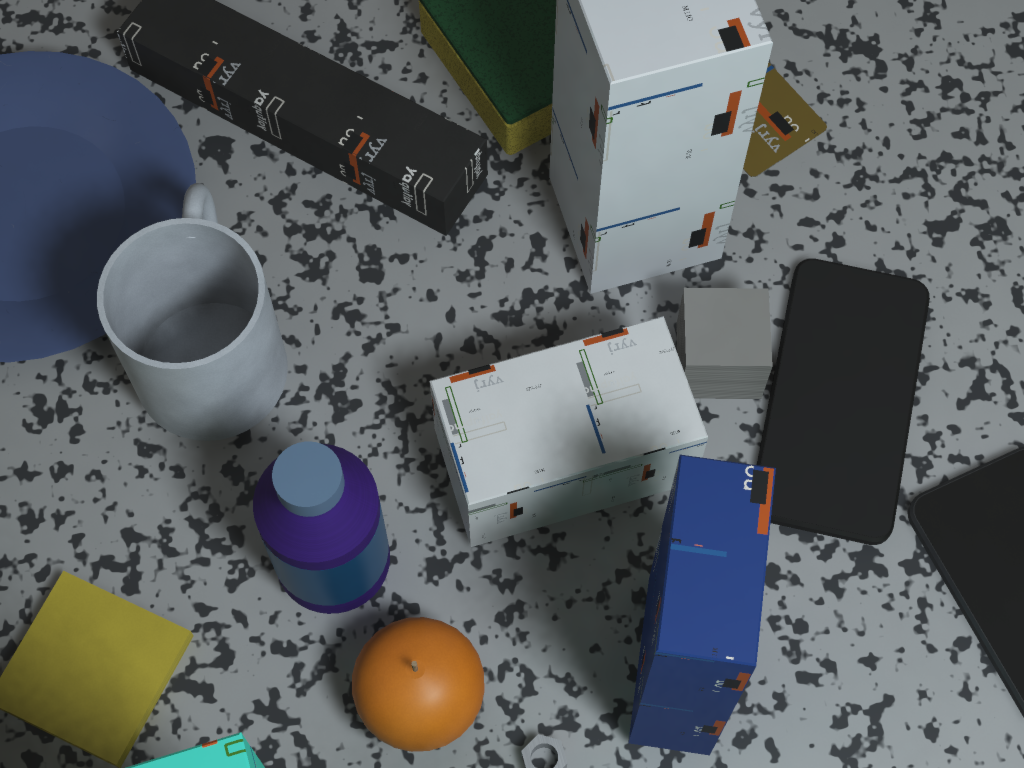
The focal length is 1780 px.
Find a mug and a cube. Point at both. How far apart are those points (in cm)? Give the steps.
Mug: pixel (193, 316), depth ≈ 92.2 cm
Cube: pixel (725, 342), depth ≈ 87.5 cm
Difference in the image plane ≈ 27.1 cm
Depth difference = 92.2 − 87.5 = 4.7 cm
Straight-line distance = √(difference in the image plane² + depth difference²) = √(27.1² + 4.7²) = 27.5 cm
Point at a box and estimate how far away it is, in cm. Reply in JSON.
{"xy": [703, 604], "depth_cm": 68.7}
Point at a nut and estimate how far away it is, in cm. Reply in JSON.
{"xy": [544, 743], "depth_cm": 83.0}
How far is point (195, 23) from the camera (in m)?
0.951
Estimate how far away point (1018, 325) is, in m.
0.925
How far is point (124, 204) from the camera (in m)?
0.948
